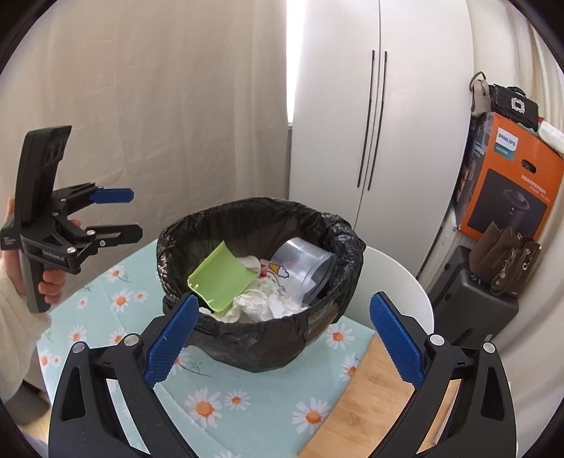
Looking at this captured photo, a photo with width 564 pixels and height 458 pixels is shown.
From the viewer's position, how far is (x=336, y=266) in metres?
0.246

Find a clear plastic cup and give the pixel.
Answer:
(303, 271)

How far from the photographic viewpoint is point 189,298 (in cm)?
9.7

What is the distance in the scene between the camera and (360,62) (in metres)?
0.785

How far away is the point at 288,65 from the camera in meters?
0.980

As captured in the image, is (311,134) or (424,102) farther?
(311,134)

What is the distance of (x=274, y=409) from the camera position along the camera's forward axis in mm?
238

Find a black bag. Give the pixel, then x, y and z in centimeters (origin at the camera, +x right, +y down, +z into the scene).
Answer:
(261, 349), at (-1.8, 10.3, 17.5)

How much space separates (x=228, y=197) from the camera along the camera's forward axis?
3.381ft

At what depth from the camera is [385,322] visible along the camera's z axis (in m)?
0.086

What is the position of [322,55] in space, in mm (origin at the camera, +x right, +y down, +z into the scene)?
(224, -971, 865)

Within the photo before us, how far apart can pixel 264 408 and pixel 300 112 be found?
1.331 meters

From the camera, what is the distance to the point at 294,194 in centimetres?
147.0

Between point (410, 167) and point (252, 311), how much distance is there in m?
1.060

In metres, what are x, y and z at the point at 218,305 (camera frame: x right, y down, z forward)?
(-0.084, 0.096, 0.273)

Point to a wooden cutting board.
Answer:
(374, 402)

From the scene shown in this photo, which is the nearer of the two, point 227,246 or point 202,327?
point 202,327

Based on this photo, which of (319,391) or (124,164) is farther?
(124,164)

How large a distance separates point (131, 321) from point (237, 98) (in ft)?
3.029

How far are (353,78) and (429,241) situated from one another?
978mm
